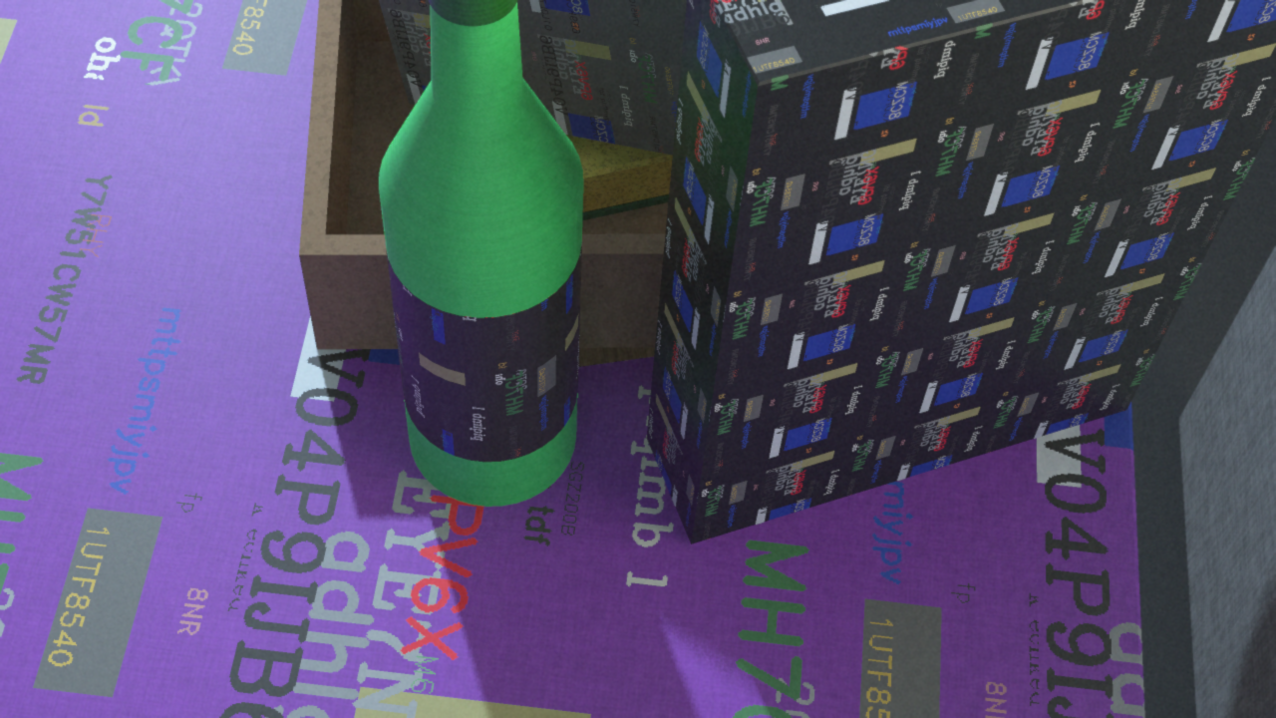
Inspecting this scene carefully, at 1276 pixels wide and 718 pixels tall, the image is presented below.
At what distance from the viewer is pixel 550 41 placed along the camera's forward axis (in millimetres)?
831

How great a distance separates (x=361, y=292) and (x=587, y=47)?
14.8 centimetres

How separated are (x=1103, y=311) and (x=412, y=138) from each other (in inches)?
11.90

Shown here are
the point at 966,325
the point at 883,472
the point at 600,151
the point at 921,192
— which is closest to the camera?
the point at 921,192

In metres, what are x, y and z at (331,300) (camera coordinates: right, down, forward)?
(-0.138, -0.026, 0.835)

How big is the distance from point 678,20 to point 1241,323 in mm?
1111

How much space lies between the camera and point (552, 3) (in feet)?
2.667

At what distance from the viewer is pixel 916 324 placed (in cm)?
72.6

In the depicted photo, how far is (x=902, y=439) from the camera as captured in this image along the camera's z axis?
0.808 meters

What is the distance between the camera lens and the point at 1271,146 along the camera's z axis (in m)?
2.131

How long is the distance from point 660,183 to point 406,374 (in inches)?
7.60

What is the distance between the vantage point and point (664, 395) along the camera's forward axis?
2.599ft

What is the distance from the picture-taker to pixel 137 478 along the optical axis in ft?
2.715

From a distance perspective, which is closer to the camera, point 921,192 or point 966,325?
point 921,192

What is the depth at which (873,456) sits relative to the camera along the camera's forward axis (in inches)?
31.97

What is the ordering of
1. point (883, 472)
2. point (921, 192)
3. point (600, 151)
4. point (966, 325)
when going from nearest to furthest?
point (921, 192)
point (966, 325)
point (883, 472)
point (600, 151)

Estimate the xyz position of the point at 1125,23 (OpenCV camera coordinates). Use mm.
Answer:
(159, -109, 607)

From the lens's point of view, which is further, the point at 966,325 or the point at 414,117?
the point at 966,325

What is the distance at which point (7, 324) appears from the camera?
86.8cm

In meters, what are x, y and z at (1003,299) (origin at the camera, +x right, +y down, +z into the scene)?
(0.144, -0.023, 0.735)

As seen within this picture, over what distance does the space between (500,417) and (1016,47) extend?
0.274 m

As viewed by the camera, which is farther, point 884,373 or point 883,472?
point 883,472

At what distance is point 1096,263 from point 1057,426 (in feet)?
0.449
